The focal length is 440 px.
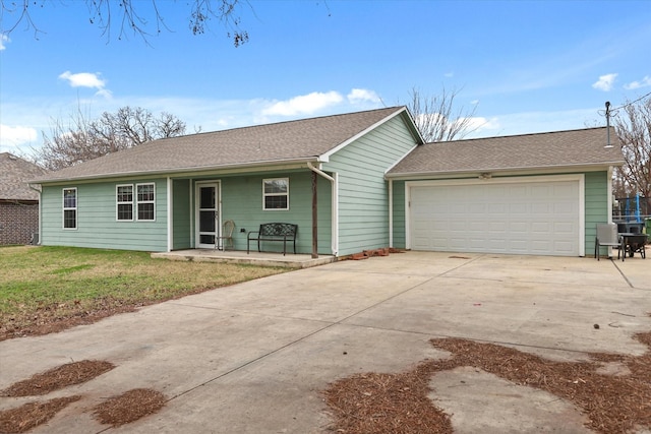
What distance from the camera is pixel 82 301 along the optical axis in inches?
240

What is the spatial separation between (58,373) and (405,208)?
1087 centimetres

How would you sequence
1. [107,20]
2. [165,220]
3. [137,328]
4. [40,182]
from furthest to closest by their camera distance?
1. [40,182]
2. [165,220]
3. [137,328]
4. [107,20]

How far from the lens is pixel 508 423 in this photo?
2.46 m

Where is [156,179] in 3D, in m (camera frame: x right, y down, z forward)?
(-4.99, -1.11, 12.98)

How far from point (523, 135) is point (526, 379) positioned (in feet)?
41.3

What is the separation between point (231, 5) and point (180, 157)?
1092cm

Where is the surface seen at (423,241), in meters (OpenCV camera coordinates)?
(2.90, 0.72, 12.98)

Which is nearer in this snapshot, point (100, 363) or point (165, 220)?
point (100, 363)

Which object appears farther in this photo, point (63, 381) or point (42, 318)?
point (42, 318)

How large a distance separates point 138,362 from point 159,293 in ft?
10.7

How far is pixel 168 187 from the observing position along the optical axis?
12570 mm

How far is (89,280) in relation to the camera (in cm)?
800

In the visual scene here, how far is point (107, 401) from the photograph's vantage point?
111 inches

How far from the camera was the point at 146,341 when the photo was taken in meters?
4.25

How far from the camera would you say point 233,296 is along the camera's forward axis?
645 cm

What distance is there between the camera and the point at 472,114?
2569 centimetres

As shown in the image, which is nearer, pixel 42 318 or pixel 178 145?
pixel 42 318

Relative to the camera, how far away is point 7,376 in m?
3.33

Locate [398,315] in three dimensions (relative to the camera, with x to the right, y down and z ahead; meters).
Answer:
(0.84, 1.13, 5.06)

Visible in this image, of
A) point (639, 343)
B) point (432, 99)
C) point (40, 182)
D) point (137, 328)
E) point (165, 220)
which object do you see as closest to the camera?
point (639, 343)

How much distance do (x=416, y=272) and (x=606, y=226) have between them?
206 inches

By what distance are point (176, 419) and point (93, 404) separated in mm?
645
